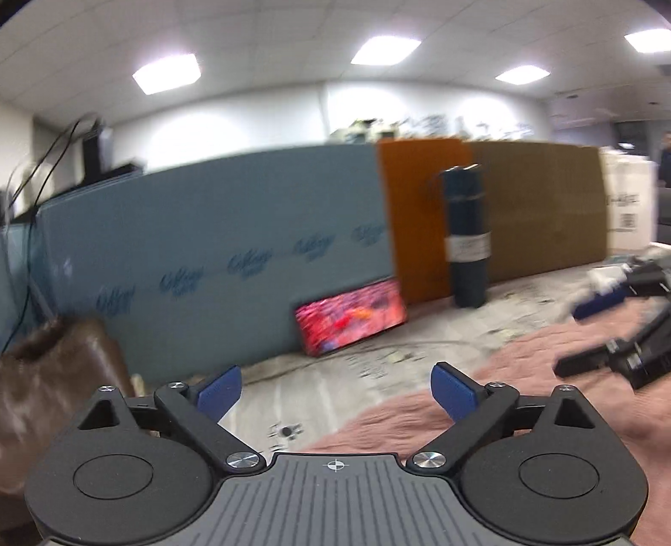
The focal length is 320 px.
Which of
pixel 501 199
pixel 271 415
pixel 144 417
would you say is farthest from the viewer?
pixel 501 199

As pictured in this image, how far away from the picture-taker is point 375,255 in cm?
45.3

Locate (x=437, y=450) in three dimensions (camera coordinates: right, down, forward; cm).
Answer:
(2.3, 4.0, 6.2)

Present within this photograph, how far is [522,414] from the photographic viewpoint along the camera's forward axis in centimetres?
7.9

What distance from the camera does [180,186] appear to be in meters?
0.326

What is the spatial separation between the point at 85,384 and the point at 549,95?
652.6 centimetres

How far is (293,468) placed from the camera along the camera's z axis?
0.183 ft

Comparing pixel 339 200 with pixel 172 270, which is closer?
pixel 172 270

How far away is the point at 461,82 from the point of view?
402.0 cm

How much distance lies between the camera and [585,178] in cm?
52.7

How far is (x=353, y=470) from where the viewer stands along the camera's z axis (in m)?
0.055

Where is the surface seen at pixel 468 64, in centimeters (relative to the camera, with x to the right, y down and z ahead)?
(173.5, -278.8, 328.1)

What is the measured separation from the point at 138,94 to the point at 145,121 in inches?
24.42

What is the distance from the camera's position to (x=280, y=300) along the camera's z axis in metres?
0.395

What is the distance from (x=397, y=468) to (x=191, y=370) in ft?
1.188

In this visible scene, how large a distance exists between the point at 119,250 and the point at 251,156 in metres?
0.192

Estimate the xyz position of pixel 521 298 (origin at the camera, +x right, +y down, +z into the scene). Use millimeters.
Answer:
(300, 38, 451)

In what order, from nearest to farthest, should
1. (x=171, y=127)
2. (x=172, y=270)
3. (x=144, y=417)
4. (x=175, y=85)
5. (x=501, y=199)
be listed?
1. (x=144, y=417)
2. (x=172, y=270)
3. (x=501, y=199)
4. (x=175, y=85)
5. (x=171, y=127)

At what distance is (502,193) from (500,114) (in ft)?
16.714

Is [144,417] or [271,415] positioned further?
[271,415]

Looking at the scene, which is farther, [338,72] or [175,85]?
[338,72]

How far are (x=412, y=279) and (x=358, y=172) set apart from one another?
0.198m

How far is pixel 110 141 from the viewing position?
0.350 meters
